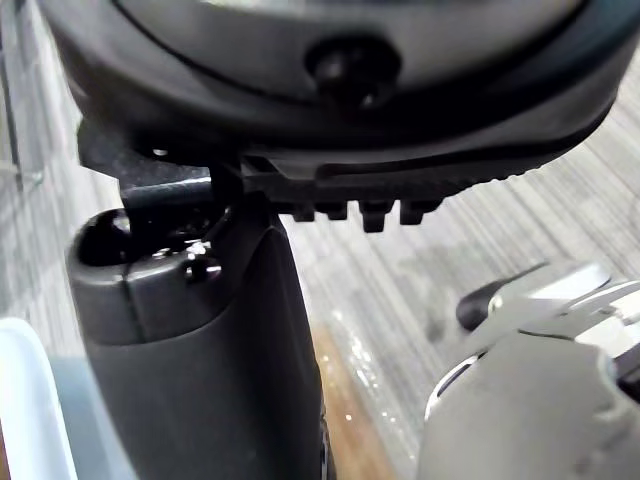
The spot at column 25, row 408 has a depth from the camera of 18 cm.
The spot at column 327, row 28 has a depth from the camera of 4 cm.
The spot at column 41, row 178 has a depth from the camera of 100 cm.
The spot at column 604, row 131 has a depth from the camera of 52 cm.
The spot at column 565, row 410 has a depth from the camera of 17 cm.
